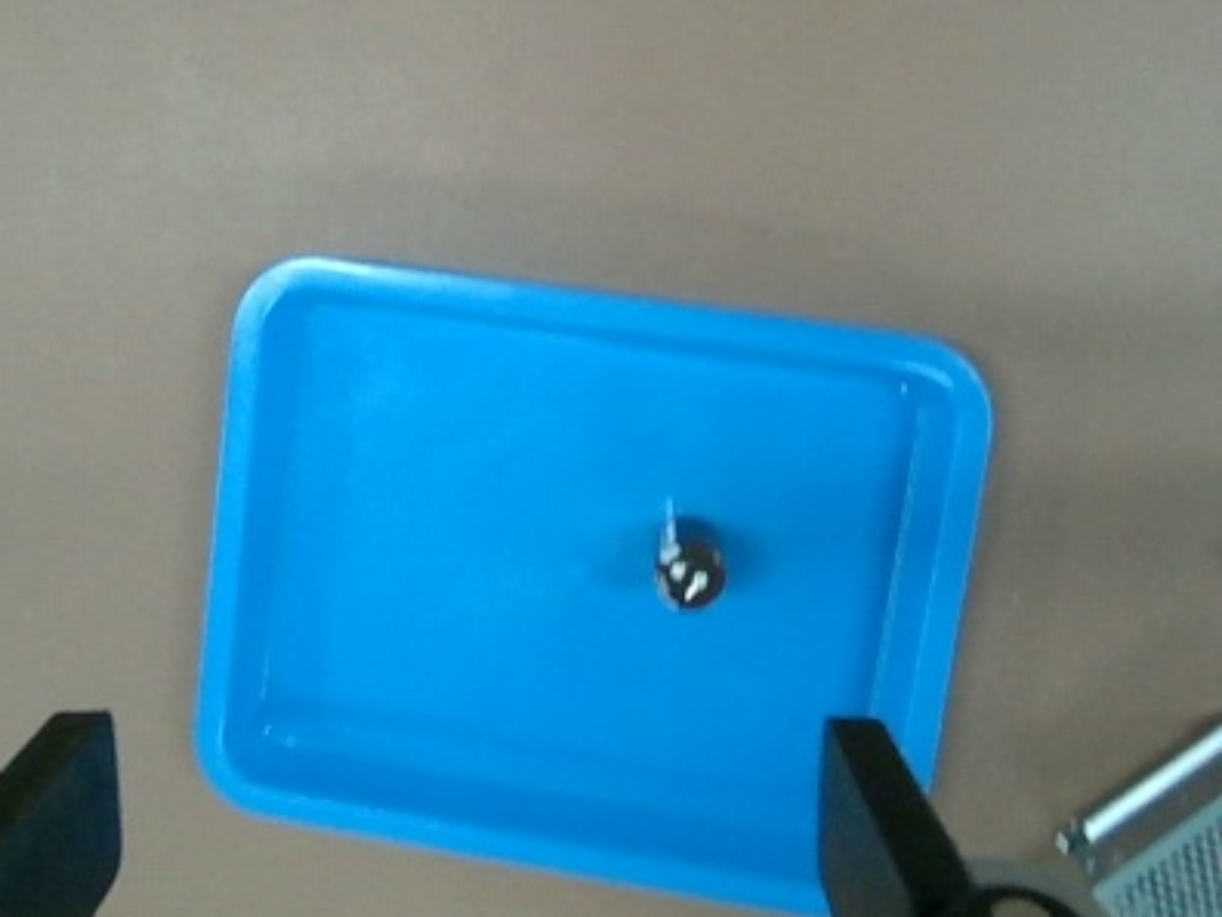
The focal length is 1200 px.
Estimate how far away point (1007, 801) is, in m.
0.550
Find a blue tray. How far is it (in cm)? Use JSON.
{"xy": [448, 659], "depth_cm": 57.1}
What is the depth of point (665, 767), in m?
0.563
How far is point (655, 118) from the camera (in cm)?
54.1
